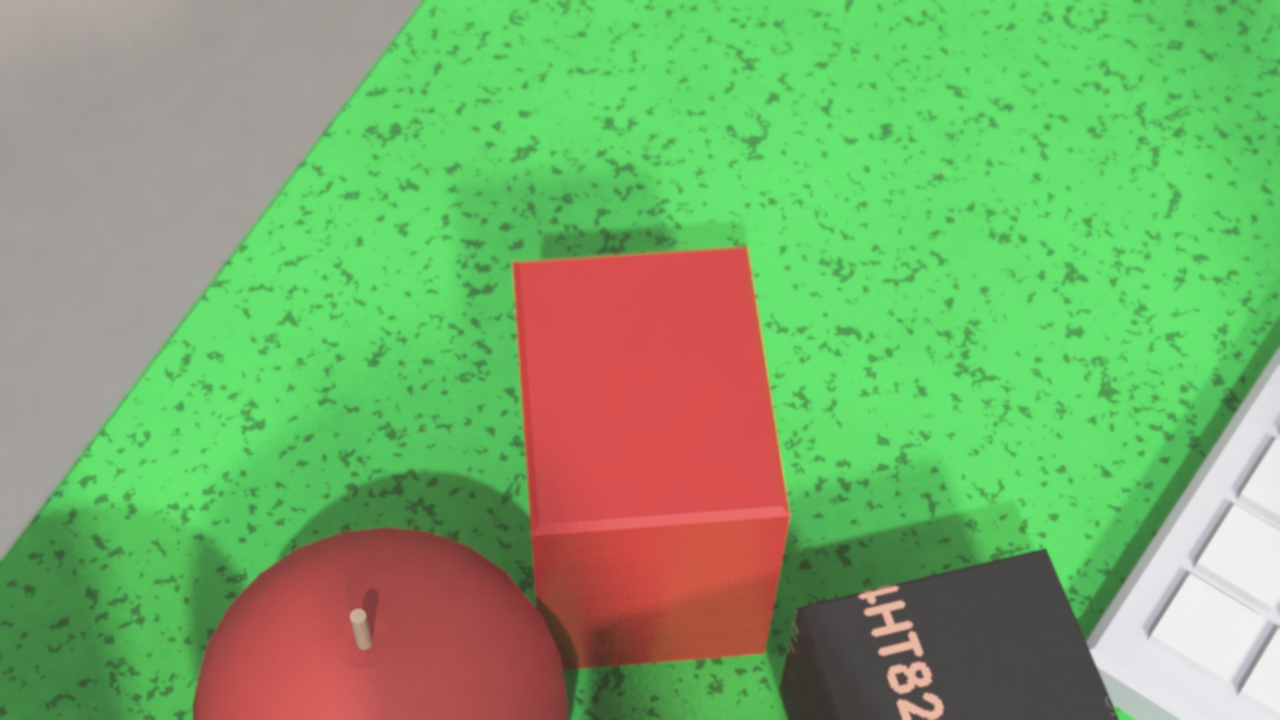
Taking depth into account, the block at column 649, row 456 and the spot at pixel column 192, row 647 are 10.8 centimetres apart.
distance from the spot at pixel column 891, row 703 to the spot at pixel column 1146, row 515 is roughly 9.4 centimetres
In camera coordinates, the block at column 649, row 456 has a depth of 32.6 centimetres.
Of the spot at pixel column 441, row 643 and the spot at pixel column 68, row 275, the one sitting further away is the spot at pixel column 68, row 275.
Looking at the spot at pixel column 891, row 703 and the spot at pixel column 1146, row 515, what sits nearer the lens is the spot at pixel column 891, row 703.
The z-distance from the camera to the spot at pixel column 192, row 647 is 37.1 centimetres.
The distance from the camera to the spot at pixel column 449, row 575 is 31.9 centimetres.
